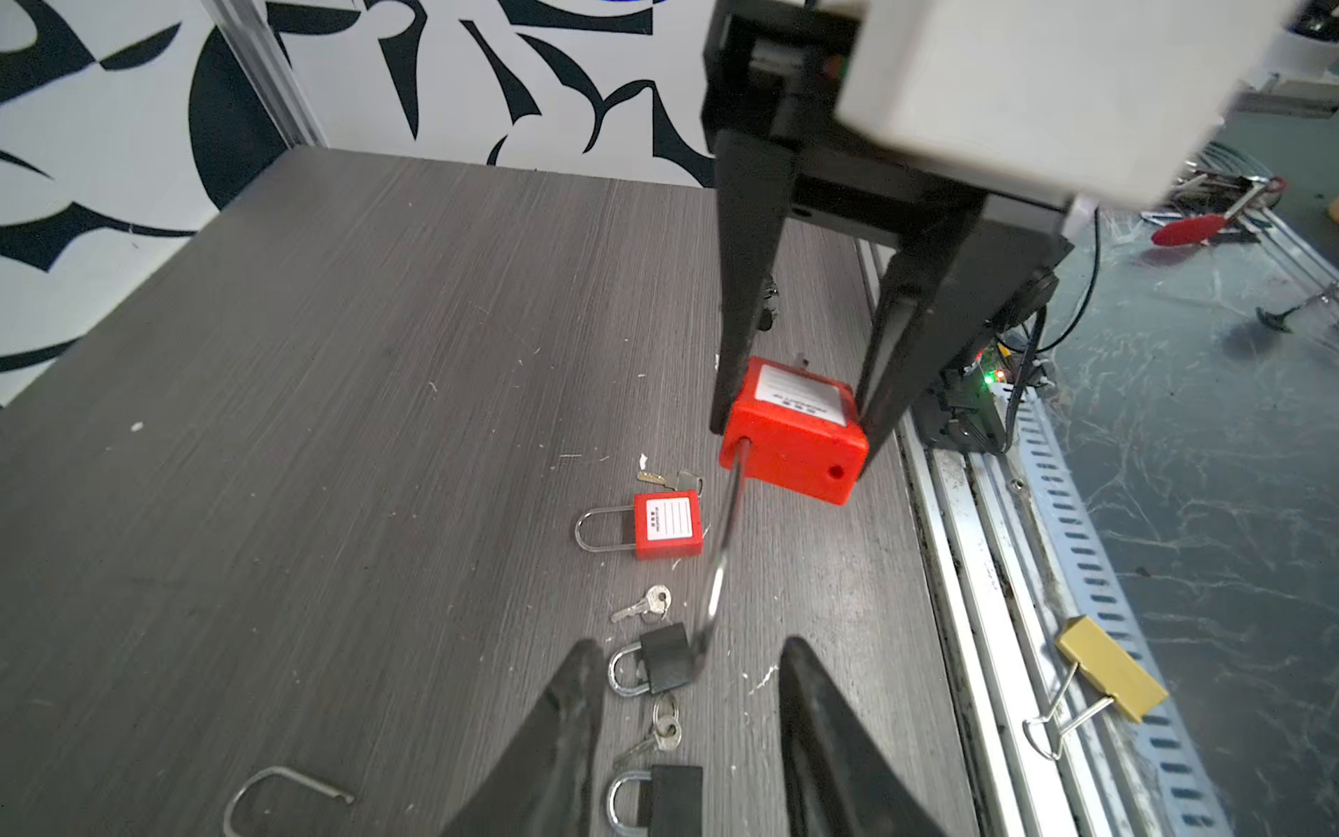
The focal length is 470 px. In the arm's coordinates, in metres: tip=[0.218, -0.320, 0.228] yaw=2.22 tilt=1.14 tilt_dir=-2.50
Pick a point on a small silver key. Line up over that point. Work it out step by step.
Small silver key: pixel (657, 597)
Going straight down, the gripper lands at: (677, 753)
Error right in the picture ≈ -0.013 m
Error up in the picture ≈ 0.080 m
Picture right, in the arm's axes = (cos(yaw), sin(yaw)) = (cos(2.22), sin(2.22)) = (-0.605, 0.797)
Picture up, in the arm's axes = (-sin(yaw), cos(yaw)) = (-0.797, -0.605)
Move = error right × picture right + error up × picture up = -0.013 × (-0.605, 0.797) + 0.080 × (-0.797, -0.605) = (-0.056, -0.059) m
New position = tip + move = (0.218, -0.320) + (-0.056, -0.059) = (0.162, -0.379) m
Length of the move = √((-0.056)² + (-0.059)²) = 0.081 m
Lined up to begin with (within 0.02 m)? 0.081 ≥ 0.02, so no
